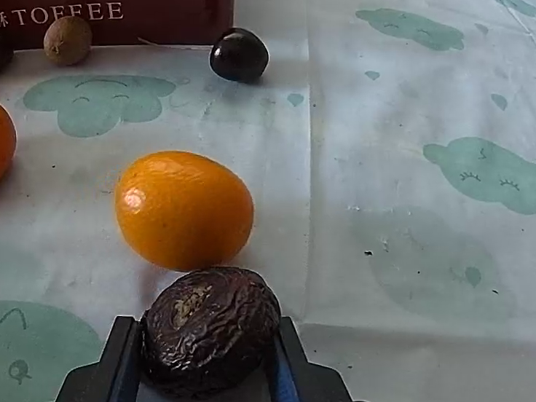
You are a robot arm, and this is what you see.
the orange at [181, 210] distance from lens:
12 centimeters.
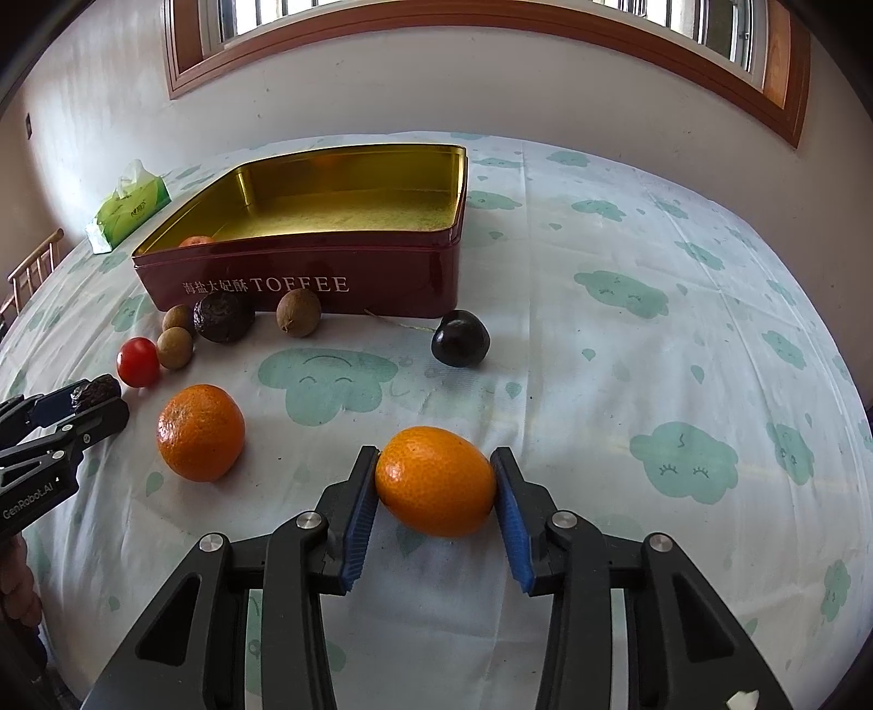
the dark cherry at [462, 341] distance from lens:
15 centimeters.
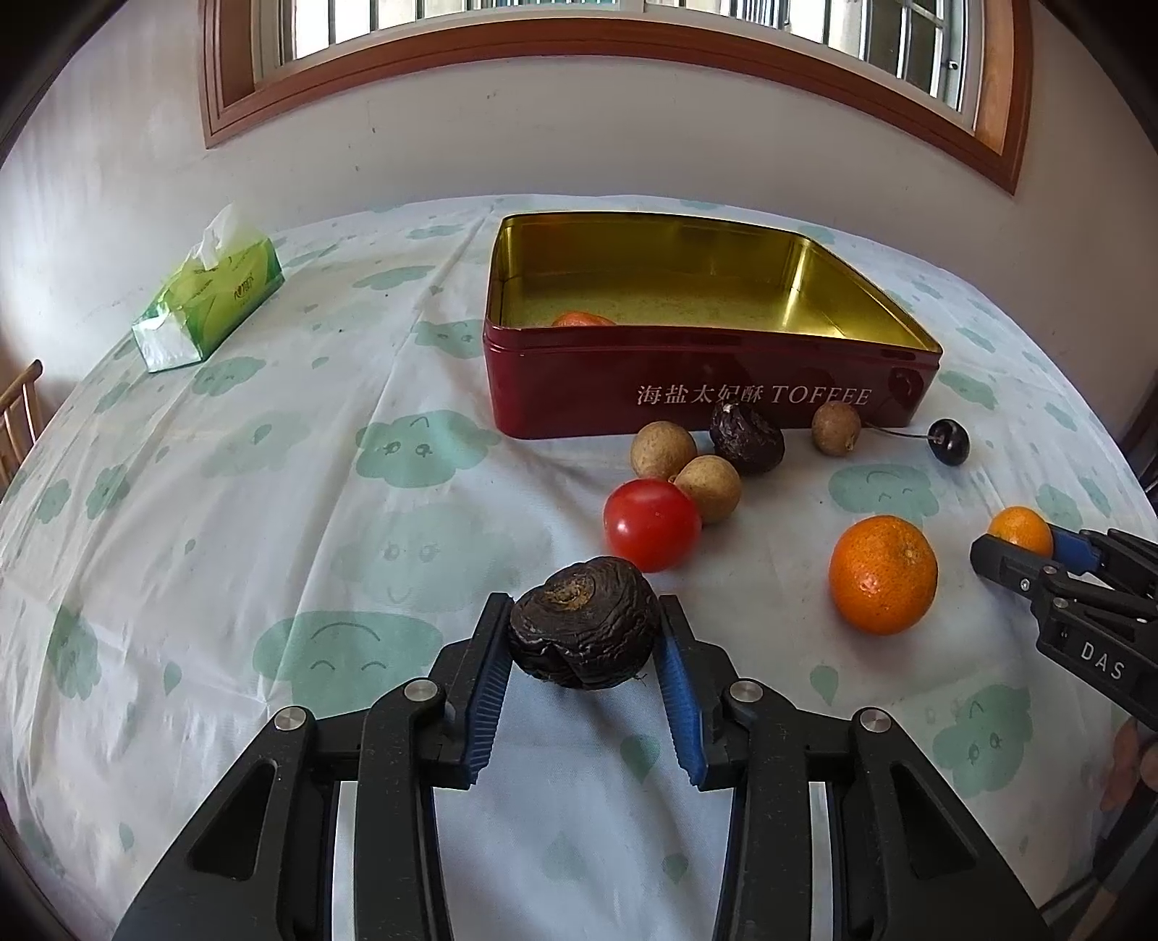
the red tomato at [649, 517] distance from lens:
13 centimeters.
